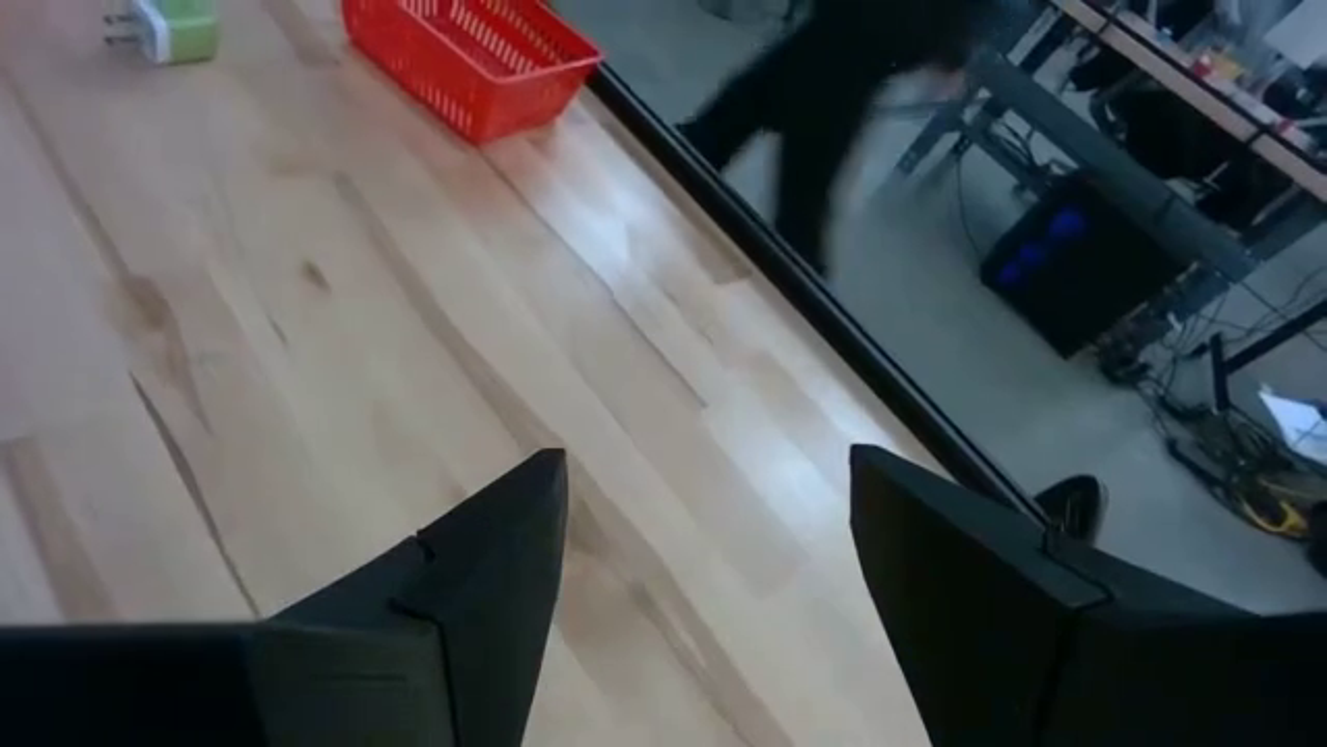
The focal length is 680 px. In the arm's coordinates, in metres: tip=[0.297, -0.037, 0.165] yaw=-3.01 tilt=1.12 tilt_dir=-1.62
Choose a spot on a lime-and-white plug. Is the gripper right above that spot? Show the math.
Lime-and-white plug: pixel (177, 32)
Where the gripper would land: (510, 743)
Offset right in the image ≈ -0.235 m
Offset up in the image ≈ 0.315 m
Image right, in the arm's axes = (cos(yaw), sin(yaw)) = (cos(-3.01), sin(-3.01)) = (-0.991, -0.131)
Image up, in the arm's axes = (-sin(yaw), cos(yaw)) = (0.131, -0.991)
Move = offset right × image right + offset up × image up = -0.235 × (-0.991, -0.131) + 0.315 × (0.131, -0.991) = (0.274, -0.281) m
Goal = tip + move = (0.297, -0.037) + (0.274, -0.281) = (0.571, -0.318) m
Length of the move = √(0.274² + (-0.281)²) = 0.392 m
Lined up (within 0.02 m)? 0.392 ≥ 0.02, so no
